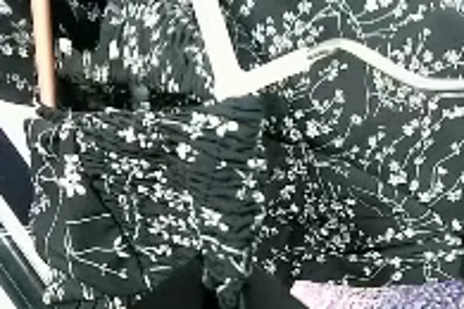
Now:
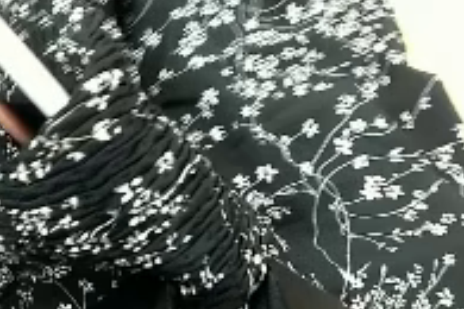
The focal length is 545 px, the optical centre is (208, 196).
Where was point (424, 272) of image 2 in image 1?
[413, 44]
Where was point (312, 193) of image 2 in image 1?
[336, 14]
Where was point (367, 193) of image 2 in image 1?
[369, 7]
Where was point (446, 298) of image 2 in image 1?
[428, 57]
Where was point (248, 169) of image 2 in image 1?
[291, 7]
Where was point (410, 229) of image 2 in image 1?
[400, 20]
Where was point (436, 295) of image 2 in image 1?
[422, 57]
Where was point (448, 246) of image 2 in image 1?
[425, 24]
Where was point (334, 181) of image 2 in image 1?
[347, 1]
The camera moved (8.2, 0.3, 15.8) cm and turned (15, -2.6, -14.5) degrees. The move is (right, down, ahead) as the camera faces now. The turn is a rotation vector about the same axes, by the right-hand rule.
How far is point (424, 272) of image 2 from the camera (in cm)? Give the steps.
Match in image 1: (413, 44)
Lens distortion: small
Without the rotation = (413, 44) rotated by (-15, 2.6, 14.5) degrees = (450, 246)
Parallax in x = 450 - 424 = 26 px
Pixels from centre = 450 - 208 = 242 px
Depth = (focal length · move right - pixels from centre · move ahead) / parallax = (545 · 8.2 - 242 · 15.8) / 26 = (4469 - 3823.6) / 26 = 645.4 / 26 = 24.8 cm
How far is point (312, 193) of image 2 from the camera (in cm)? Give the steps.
Match in image 1: (336, 14)
Lens distortion: small
Without the rotation = (336, 14) rotated by (-15, 2.6, 14.5) degrees = (379, 199)
Parallax in x = 379 - 312 = 67 px
Pixels from centre = 379 - 208 = 171 px
Depth = (focal length · move right - pixels from centre · move ahead) / parallax = (545 · 8.2 - 171 · 15.8) / 67 = (4469 - 2701.8) / 67 = 1767.2 / 67 = 26.4 cm
